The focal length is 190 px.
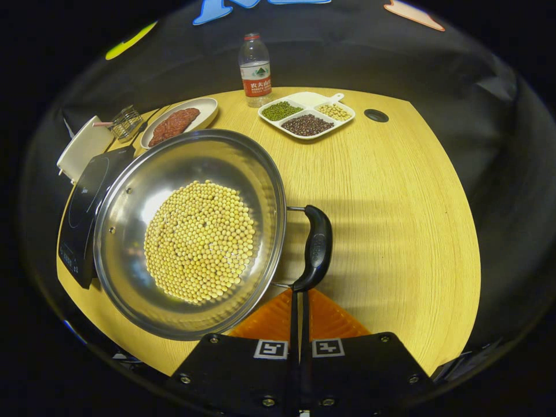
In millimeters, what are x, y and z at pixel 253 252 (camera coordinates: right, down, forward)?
(-28, 55, 202)

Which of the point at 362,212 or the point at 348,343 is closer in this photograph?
the point at 348,343

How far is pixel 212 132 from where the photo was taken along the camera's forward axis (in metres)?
0.22

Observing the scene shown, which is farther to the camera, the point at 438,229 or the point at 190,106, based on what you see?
the point at 190,106

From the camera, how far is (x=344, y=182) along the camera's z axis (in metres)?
0.24

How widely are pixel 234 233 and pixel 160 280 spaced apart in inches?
5.11

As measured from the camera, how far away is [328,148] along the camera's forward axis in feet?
0.91

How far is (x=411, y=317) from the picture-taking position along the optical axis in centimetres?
13.8

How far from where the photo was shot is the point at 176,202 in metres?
0.25

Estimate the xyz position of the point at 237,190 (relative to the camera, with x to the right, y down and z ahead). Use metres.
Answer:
(-0.054, -0.026, 0.238)

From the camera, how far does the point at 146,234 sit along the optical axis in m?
0.23

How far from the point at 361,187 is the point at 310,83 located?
40.5 cm

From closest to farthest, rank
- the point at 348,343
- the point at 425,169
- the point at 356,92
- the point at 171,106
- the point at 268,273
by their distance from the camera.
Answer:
the point at 348,343 < the point at 268,273 < the point at 425,169 < the point at 356,92 < the point at 171,106

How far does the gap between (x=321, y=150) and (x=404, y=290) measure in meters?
0.26

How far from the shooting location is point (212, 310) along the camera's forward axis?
0.16 m

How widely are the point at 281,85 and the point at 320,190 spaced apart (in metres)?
0.42

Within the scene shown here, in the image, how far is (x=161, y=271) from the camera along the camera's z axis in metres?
0.20

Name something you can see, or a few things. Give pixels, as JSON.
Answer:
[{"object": "cooktop", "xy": [81, 217]}]
